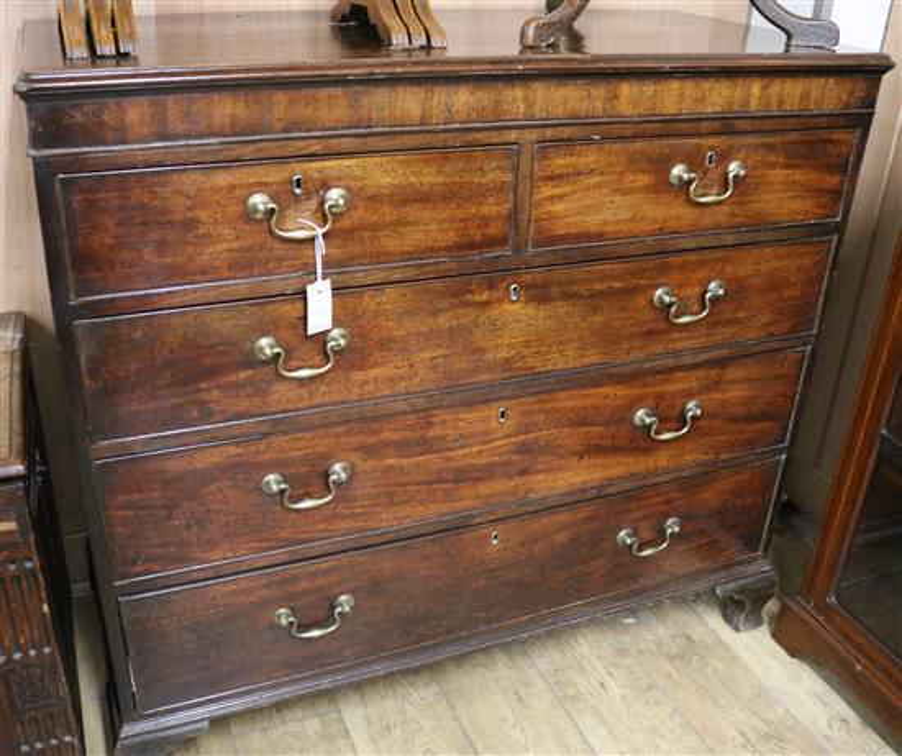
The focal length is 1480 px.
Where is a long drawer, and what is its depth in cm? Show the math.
Location: (437, 333)
Edges: (82, 379), (817, 281)
Span in pixels = √((817 − 82)² + (379 − 281)²) = 742 px
Physical span ≈ 99.3 cm
Distance from the camera = focal length × physical span / span in pixels = 1480 × 99.3 / 742 = 198.1 cm
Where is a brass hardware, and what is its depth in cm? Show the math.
Location: (273, 212)
Edges: (248, 217), (350, 205)
Span in pixels = √((350 − 248)² + (217 − 205)²) = 103 px
Physical span ≈ 12.5 cm
Distance from the camera = focal length × physical span / span in pixels = 1480 × 12.5 / 103 = 179.6 cm
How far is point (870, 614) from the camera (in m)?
2.322
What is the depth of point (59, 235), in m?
1.745
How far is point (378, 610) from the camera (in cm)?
216.4
